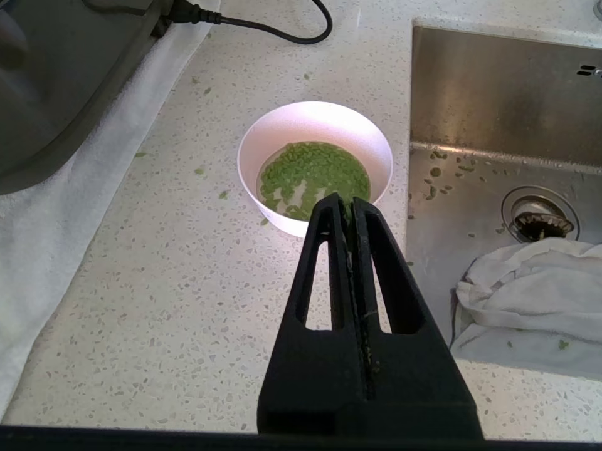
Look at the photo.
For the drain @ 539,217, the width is 11.4 cm.
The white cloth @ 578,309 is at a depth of 52.7 cm.
